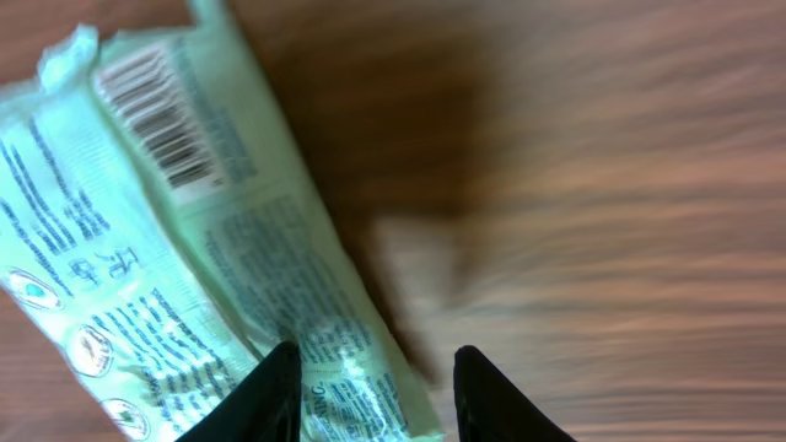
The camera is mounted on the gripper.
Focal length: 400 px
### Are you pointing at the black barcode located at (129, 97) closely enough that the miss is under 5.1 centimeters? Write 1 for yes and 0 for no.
0

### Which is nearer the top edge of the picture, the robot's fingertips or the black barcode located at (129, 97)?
The black barcode located at (129, 97).

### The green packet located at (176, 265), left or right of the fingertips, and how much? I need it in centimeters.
Left: 4.5 centimeters.

